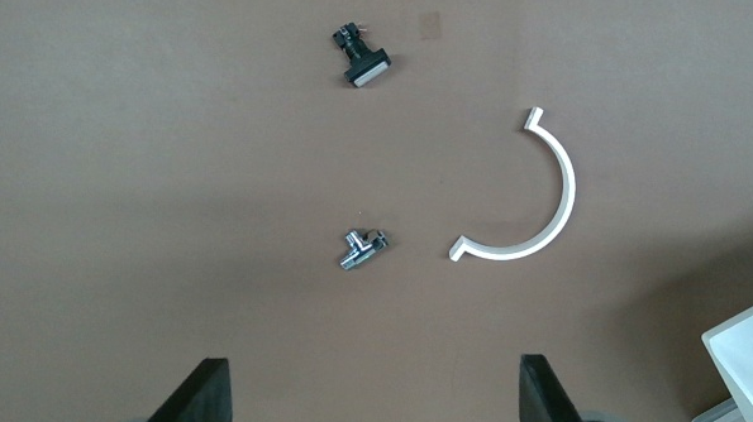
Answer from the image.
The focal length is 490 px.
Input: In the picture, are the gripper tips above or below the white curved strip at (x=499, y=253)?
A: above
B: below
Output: B
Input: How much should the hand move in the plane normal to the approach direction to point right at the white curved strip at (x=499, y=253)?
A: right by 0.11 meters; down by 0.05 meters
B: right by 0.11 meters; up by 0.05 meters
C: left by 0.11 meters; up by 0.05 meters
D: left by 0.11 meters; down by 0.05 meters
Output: A
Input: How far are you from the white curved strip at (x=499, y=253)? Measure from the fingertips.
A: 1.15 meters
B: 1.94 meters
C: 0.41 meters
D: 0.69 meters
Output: C
